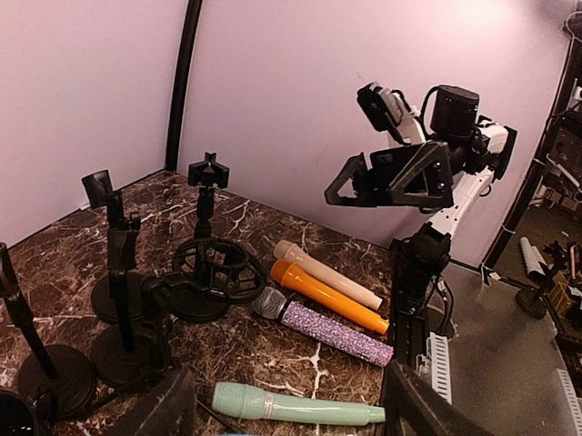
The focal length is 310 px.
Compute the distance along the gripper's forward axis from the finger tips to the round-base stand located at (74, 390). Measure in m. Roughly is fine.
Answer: 0.11 meters
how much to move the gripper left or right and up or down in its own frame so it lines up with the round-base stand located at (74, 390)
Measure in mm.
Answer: left: 254 millimeters, down: 212 millimeters
